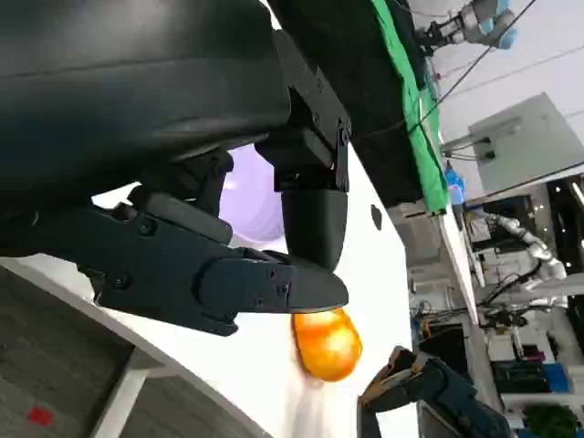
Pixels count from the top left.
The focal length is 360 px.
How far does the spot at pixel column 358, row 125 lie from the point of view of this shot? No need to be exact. 101 centimetres
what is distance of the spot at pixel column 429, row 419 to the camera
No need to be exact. 24 centimetres
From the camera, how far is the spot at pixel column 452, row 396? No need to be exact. 25 centimetres
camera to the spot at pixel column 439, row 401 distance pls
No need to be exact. 25 centimetres
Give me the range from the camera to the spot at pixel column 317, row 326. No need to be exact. 36 centimetres
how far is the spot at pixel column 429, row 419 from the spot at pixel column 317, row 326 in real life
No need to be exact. 14 centimetres
